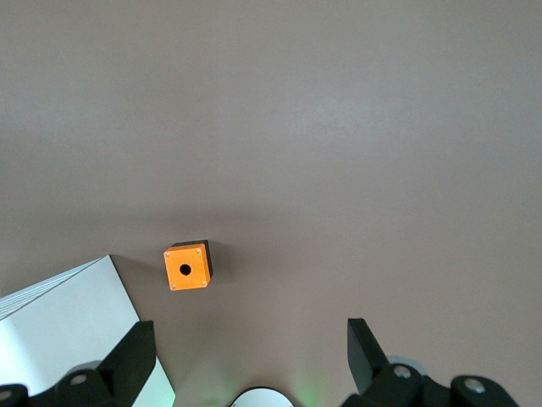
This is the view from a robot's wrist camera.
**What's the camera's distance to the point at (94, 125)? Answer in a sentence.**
From the viewpoint of this photo, the point at (94, 125) is 25.3in away.

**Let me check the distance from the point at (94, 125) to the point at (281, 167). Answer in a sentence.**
From the point at (94, 125) to the point at (281, 167) it is 14.9in.

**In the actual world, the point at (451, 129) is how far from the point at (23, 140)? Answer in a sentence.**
The 3D distance between the point at (451, 129) and the point at (23, 140) comes to 33.1in.

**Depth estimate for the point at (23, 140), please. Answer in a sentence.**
Relative to the camera, the point at (23, 140) sits at a depth of 25.6in.

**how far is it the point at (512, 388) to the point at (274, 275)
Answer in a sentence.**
The segment joining the point at (512, 388) and the point at (274, 275) has a length of 22.6in.

